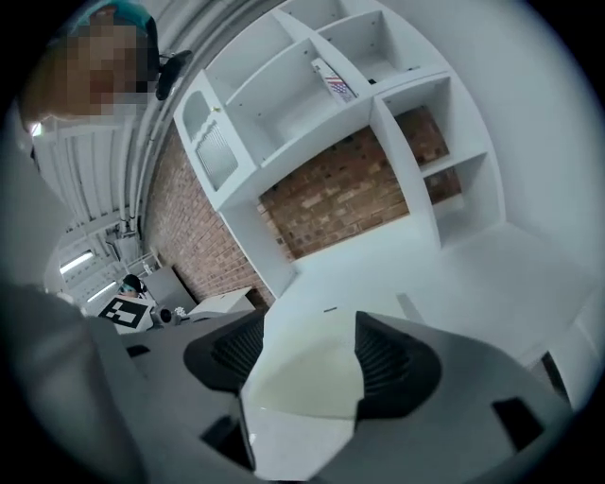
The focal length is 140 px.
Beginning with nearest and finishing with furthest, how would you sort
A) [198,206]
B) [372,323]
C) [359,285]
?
[372,323], [359,285], [198,206]

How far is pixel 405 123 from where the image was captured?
440 millimetres

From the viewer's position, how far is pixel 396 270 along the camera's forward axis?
422 mm

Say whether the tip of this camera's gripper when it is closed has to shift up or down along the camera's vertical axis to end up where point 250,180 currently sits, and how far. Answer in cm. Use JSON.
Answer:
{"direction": "up", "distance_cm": 27.2}

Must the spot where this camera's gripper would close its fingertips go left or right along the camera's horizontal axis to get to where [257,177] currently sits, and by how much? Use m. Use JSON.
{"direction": "left", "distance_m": 0.163}

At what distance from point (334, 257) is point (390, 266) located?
303 millimetres

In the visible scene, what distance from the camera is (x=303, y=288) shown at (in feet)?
2.103

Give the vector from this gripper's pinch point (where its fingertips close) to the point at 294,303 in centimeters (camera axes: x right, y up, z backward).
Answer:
(-3.4, -20.4, -45.6)

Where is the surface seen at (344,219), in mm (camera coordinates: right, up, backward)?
(205, 112, -711)

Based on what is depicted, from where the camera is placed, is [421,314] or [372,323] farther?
[421,314]

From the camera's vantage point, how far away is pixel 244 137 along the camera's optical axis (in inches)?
16.36

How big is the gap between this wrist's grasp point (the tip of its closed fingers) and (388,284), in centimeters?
40.3

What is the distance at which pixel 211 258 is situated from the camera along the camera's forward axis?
49.98 inches

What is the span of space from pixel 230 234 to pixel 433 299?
120.0 cm

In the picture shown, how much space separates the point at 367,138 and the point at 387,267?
55.4 cm

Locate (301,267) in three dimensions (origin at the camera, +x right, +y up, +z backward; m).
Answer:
(-0.019, -0.148, -0.827)

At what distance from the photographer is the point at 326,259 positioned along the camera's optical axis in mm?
740

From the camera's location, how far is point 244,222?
2.167ft

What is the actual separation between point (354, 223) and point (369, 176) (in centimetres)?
23.9

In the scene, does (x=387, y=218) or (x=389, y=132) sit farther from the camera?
(x=387, y=218)

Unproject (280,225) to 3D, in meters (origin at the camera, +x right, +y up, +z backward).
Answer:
(-0.145, 0.098, -0.849)

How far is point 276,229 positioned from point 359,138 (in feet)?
2.168

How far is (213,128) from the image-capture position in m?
0.415

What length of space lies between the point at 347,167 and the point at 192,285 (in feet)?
7.965

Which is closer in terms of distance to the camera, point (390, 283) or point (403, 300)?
point (403, 300)

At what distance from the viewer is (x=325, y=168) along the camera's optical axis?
64.2 cm

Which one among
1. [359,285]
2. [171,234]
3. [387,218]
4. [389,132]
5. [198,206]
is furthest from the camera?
[171,234]
